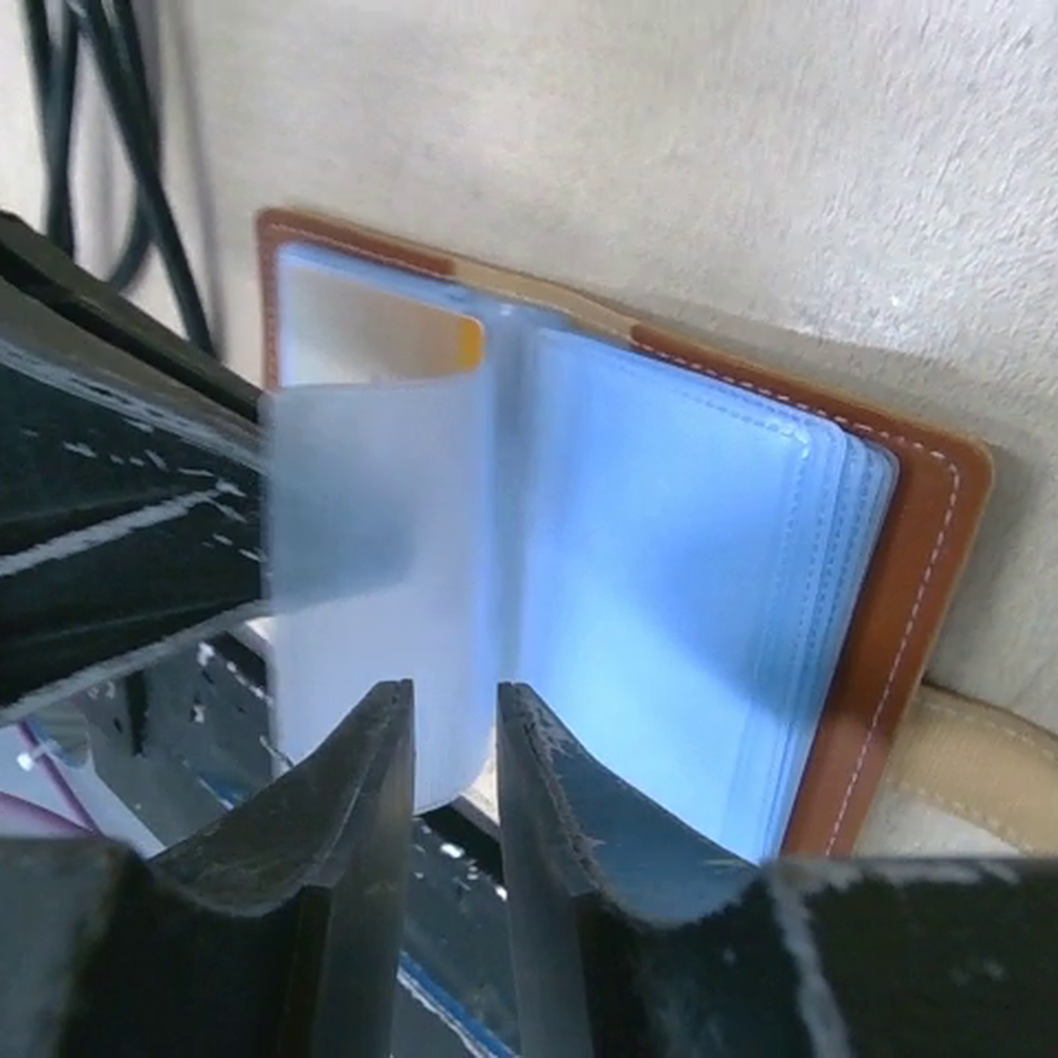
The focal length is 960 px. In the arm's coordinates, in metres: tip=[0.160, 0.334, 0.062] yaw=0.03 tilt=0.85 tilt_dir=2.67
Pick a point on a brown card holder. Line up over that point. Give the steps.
Brown card holder: pixel (942, 490)
Where the gripper would land: (607, 619)
Gap right in the picture ≈ 0.050 m
Gap up in the picture ≈ 0.039 m
Picture right, in the arm's axes = (cos(yaw), sin(yaw)) = (cos(0.03), sin(0.03)) = (1.000, 0.030)
Picture up, in the arm's axes = (-sin(yaw), cos(yaw)) = (-0.030, 1.000)
Move = gap right × picture right + gap up × picture up = 0.050 × (1.000, 0.030) + 0.039 × (-0.030, 1.000) = (0.049, 0.041) m
Target = tip + move = (0.160, 0.334) + (0.049, 0.041) = (0.209, 0.375) m
Length of the move = √(0.049² + 0.041²) = 0.064 m
Lined up already (within 0.02 m)? 0.064 ≥ 0.02, so no
